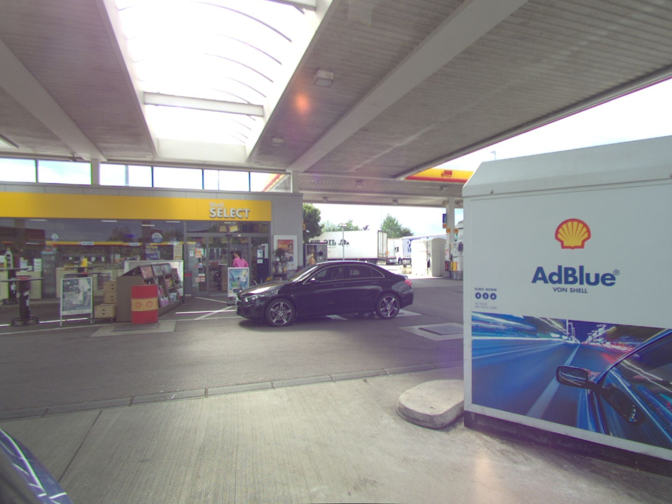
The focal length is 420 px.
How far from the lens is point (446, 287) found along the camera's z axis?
62.8 feet

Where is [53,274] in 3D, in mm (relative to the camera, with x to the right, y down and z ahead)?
(-9787, 776, 15074)

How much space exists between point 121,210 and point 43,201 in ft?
7.63

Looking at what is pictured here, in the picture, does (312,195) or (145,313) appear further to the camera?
(312,195)

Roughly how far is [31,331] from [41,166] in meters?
7.92

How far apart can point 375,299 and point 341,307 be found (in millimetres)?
936

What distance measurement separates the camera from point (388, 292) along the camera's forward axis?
423 inches

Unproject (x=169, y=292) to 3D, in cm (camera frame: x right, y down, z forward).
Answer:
(-514, 121, 1329)

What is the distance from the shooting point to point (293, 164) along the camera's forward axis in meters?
16.2

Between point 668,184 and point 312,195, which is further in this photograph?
point 312,195

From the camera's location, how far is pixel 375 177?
1899 centimetres

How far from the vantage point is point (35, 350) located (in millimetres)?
7556

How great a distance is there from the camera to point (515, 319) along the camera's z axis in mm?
9908

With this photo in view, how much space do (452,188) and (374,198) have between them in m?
5.55

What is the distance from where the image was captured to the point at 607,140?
9.73ft

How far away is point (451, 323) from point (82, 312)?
8.77 m

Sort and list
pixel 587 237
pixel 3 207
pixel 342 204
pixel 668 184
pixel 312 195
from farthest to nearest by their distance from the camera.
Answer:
pixel 342 204, pixel 312 195, pixel 3 207, pixel 587 237, pixel 668 184

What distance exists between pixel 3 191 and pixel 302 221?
33.0 ft

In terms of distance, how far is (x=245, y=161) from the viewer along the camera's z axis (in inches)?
621

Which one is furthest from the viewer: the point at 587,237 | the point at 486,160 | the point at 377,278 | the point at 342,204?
the point at 342,204

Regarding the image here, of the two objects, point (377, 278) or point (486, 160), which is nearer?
point (486, 160)

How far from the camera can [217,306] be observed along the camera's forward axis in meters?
13.5

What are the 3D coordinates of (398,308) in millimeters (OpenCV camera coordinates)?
(1589, 1371, 10495)
